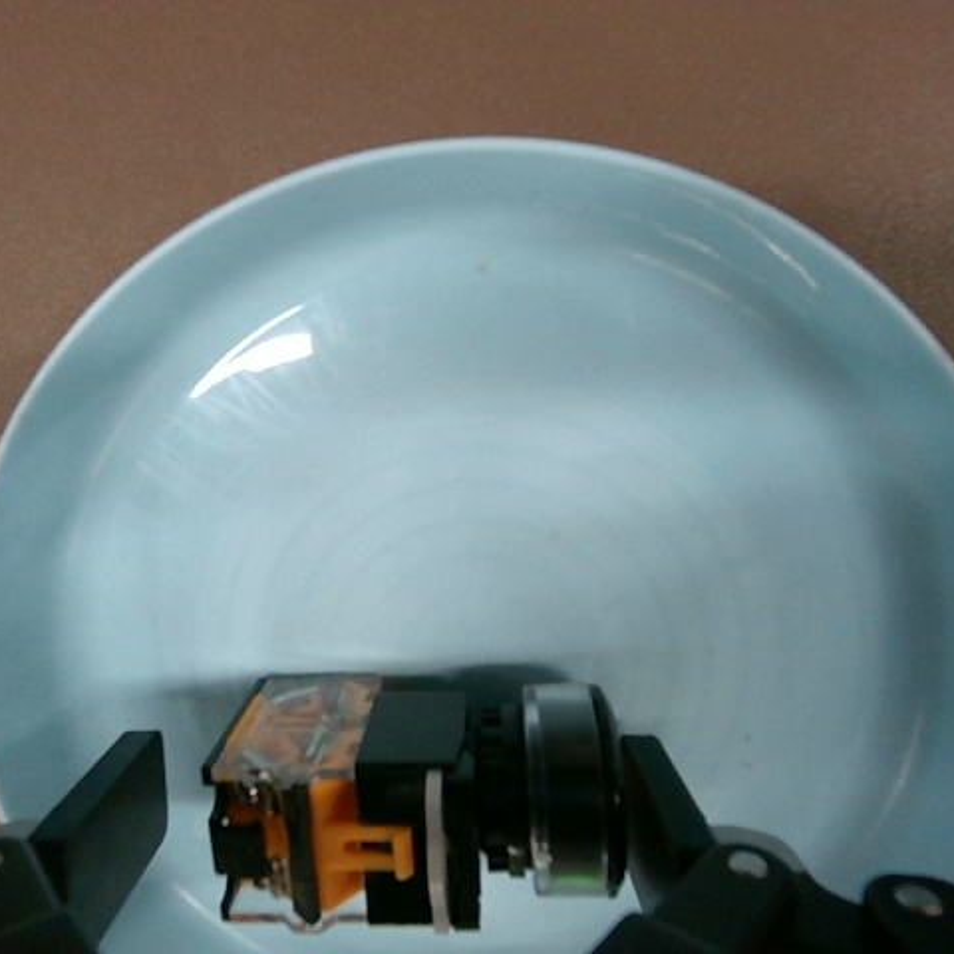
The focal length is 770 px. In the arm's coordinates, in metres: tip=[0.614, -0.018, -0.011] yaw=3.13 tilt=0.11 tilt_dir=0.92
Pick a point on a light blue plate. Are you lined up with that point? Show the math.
Light blue plate: pixel (470, 402)
Where the gripper would land: (391, 776)
Offset right in the picture ≈ 0.018 m
Offset up in the picture ≈ 0.080 m
Picture right, in the arm's axes = (cos(yaw), sin(yaw)) = (cos(3.13), sin(3.13)) = (-1.000, 0.012)
Picture up, in the arm's axes = (-sin(yaw), cos(yaw)) = (-0.012, -1.000)
Move = offset right × picture right + offset up × picture up = 0.018 × (-1.000, 0.012) + 0.080 × (-0.012, -1.000) = (-0.019, -0.080) m
Target = tip + move = (0.614, -0.018) + (-0.019, -0.080) = (0.595, -0.098) m
Length of the move = √((-0.019)² + (-0.080)²) = 0.082 m
Lined up (within 0.02 m)? 0.082 ≥ 0.02, so no
